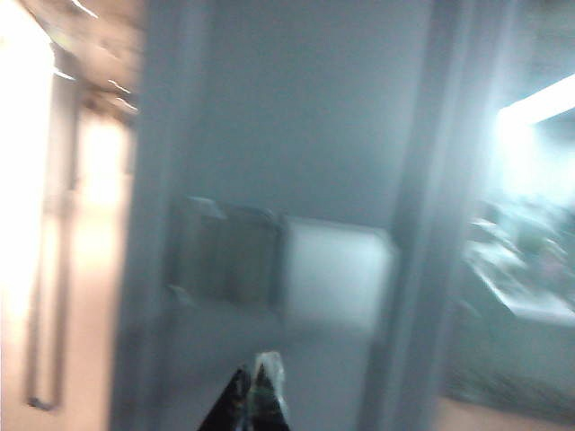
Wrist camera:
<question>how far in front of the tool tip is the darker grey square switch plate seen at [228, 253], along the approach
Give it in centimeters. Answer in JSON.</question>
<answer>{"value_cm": 23.7}</answer>
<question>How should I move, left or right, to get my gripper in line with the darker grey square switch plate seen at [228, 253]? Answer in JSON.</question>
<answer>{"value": "left"}</answer>
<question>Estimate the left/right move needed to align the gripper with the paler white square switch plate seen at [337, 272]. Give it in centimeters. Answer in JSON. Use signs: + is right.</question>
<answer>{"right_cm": 4.3}</answer>
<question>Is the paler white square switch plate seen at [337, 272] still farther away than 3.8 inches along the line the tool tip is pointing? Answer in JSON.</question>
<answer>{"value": true}</answer>
